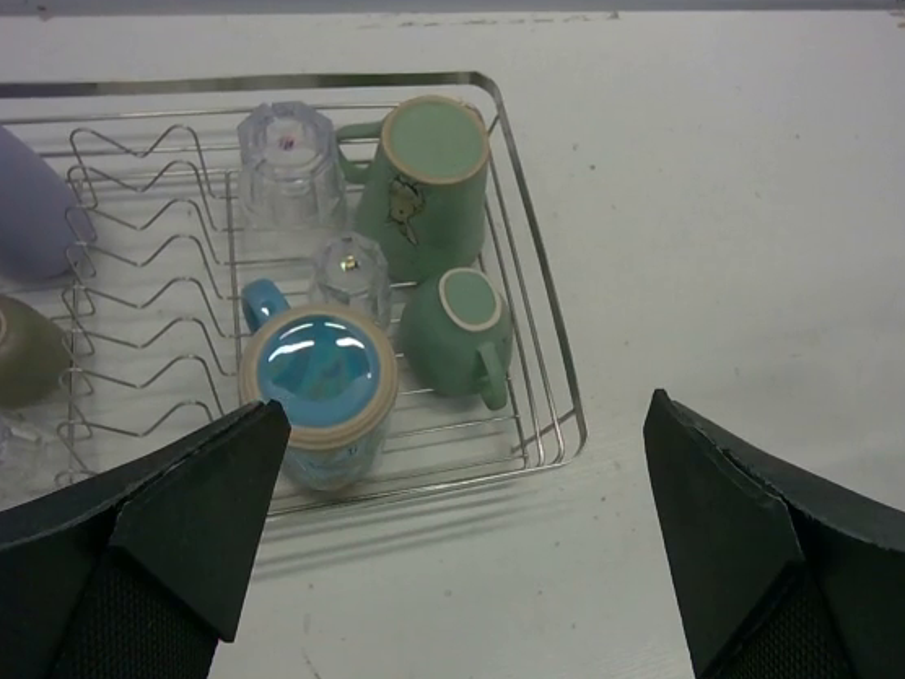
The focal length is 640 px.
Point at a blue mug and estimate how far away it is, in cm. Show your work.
Position in the image: (321, 359)
Edges: (239, 384), (395, 387)
Size in pixels = sqrt((395 - 239)^2 + (387 - 384)^2) = 156 px
True size: about 8.1 cm
Distance = focal length * true size / size in pixels = 640 * 8.1 / 156 = 33.2 cm
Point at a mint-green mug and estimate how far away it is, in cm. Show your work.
Position in the image: (454, 329)
Edges: (450, 394), (461, 267)
Size in pixels = sqrt((461 - 450)^2 + (394 - 267)^2) = 127 px
True size: about 9.0 cm
Distance = focal length * true size / size in pixels = 640 * 9.0 / 127 = 45.4 cm
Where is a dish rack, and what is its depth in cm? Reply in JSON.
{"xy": [147, 153], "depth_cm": 52.1}
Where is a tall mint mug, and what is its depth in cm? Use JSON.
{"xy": [422, 207], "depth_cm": 42.8}
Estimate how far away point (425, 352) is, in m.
0.445
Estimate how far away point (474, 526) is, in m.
0.458
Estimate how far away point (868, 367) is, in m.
0.573
